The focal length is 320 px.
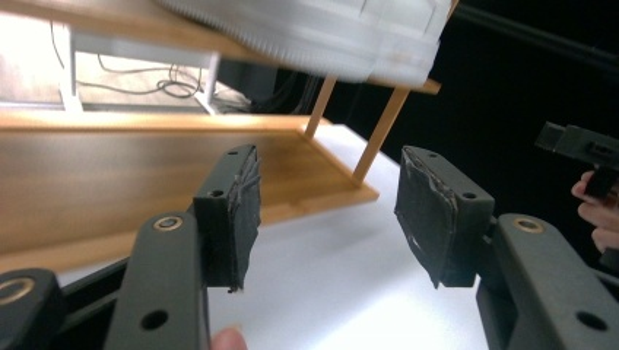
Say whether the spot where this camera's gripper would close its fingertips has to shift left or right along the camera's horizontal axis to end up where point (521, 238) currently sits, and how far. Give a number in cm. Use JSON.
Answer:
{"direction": "right", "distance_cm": 3.5}

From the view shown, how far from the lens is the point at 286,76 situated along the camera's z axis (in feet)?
6.153

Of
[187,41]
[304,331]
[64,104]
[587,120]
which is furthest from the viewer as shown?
[64,104]

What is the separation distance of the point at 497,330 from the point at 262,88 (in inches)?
81.78

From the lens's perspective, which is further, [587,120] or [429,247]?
[587,120]

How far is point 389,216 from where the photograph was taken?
1.546 ft

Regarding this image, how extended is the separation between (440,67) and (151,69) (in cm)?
204.1

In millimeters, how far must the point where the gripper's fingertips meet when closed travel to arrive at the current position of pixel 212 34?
163

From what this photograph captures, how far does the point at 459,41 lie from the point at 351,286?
4.049ft

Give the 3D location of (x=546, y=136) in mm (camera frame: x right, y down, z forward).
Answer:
(223, -37, 295)

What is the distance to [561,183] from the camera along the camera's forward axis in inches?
40.43

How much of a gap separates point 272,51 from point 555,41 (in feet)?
4.026

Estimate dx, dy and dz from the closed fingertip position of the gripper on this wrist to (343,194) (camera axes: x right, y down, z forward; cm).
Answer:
(4.0, 2.1, 34.9)

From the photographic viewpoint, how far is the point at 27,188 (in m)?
0.282

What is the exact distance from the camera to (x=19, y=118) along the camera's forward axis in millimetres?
356

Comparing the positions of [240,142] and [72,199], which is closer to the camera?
[72,199]

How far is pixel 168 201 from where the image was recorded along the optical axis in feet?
1.084

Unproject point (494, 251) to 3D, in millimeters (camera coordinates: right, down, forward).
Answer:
(42, 18, 72)

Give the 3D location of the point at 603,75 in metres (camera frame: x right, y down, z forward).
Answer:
(0.908, -0.310, 0.973)

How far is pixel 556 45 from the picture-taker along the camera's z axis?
1.036 metres

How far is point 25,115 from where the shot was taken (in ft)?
1.189

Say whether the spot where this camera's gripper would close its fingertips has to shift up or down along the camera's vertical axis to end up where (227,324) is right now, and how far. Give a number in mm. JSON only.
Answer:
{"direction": "down", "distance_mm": 109}

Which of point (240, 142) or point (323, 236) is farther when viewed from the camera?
point (240, 142)

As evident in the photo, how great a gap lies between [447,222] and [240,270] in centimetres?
5.5

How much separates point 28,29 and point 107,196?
2315mm

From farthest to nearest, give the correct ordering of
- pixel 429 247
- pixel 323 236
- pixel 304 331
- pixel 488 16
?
1. pixel 488 16
2. pixel 323 236
3. pixel 304 331
4. pixel 429 247

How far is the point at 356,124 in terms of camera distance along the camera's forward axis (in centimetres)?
153.6
